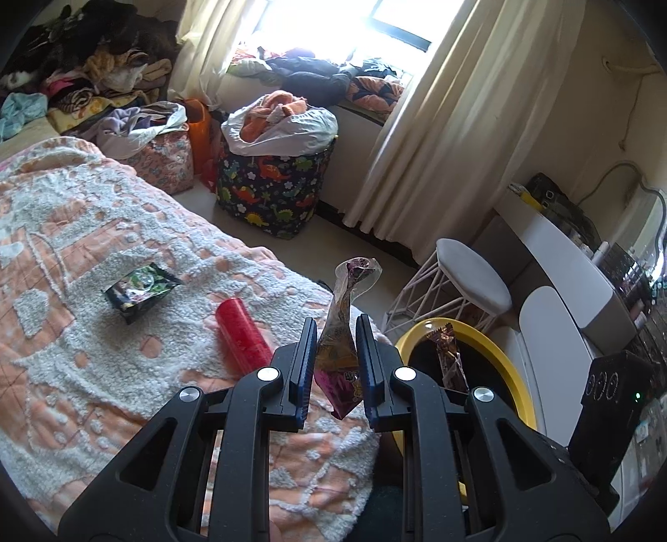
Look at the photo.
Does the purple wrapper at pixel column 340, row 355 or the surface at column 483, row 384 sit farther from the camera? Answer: The surface at column 483, row 384
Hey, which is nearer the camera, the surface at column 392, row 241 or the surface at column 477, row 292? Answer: The surface at column 477, row 292
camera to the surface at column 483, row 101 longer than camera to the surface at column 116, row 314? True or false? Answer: True
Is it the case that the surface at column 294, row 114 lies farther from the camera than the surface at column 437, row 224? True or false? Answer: False
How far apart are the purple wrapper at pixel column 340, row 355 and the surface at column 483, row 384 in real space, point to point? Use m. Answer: 0.365m
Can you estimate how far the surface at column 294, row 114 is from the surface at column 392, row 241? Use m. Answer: 0.845m
